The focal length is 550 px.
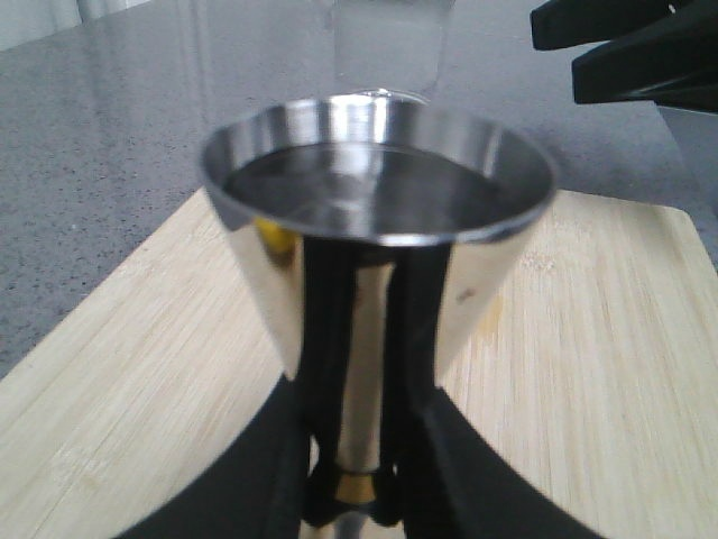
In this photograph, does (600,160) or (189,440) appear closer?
(189,440)

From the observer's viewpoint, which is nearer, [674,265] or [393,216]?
[393,216]

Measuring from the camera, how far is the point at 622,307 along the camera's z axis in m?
0.252

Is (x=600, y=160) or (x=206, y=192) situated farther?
(x=600, y=160)

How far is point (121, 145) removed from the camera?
1.288 ft

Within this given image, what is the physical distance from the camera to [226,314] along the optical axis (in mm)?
229

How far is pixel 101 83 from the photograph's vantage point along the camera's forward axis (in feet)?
1.602

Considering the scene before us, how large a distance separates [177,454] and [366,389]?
125mm

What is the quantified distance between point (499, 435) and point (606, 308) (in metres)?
0.095

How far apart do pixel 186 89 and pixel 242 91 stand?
0.049m

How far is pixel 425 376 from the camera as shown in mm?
76

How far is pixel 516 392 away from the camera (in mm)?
206

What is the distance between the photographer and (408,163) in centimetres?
10.3

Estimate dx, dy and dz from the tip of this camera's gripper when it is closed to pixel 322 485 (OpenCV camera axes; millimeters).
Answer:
(-5, 3, -33)

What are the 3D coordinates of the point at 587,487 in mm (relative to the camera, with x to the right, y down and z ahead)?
(72, 76, 176)

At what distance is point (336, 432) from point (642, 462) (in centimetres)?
14.8

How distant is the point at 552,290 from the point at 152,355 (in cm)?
17.6

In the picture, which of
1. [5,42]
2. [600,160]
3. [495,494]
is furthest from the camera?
[5,42]

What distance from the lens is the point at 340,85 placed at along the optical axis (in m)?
0.529

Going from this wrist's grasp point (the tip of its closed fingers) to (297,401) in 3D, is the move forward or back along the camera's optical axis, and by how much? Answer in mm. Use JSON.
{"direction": "back", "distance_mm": 27}

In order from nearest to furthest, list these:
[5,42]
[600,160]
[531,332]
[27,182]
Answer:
[531,332], [27,182], [600,160], [5,42]

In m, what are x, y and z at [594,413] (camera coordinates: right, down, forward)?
(0.084, 0.060, 0.200)

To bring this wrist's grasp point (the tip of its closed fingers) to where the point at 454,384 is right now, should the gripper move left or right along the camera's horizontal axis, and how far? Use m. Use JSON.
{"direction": "right", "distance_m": 0.036}

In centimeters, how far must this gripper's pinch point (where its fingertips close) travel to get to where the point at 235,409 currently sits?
8.8

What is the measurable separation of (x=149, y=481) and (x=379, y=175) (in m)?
0.125

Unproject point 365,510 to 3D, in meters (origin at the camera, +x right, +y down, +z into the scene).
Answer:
(0.001, 0.046, 0.097)

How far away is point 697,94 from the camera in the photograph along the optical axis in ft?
0.831
